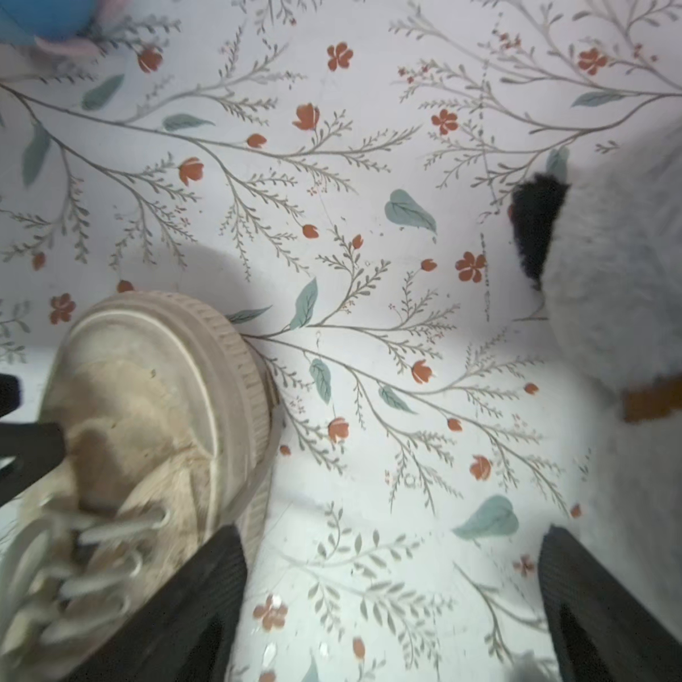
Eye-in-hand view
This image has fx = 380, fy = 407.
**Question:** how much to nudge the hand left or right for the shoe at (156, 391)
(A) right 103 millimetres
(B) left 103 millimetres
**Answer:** B

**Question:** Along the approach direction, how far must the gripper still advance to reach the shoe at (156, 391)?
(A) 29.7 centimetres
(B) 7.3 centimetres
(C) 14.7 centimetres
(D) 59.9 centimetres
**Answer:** B

